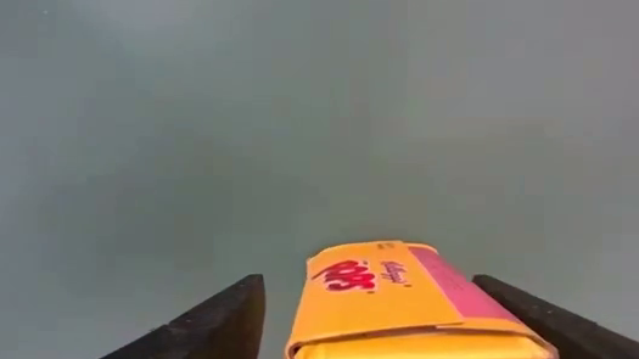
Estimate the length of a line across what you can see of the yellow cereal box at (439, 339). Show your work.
True span ≈ 4.3 cm
Edges: (289, 339), (544, 339)
Span in pixels = 544 - 289 = 255 px
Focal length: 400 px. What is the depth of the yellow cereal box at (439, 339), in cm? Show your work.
Distance from the camera = focal length * true span / span in pixels = 400 * 4.3 / 255 = 6.7 cm
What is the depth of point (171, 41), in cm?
12.5
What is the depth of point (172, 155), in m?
0.130
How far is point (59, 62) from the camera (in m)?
0.127
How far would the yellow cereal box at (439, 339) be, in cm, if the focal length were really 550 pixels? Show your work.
Distance from the camera = focal length * true span / span in pixels = 550 * 4.3 / 255 = 9.3 cm
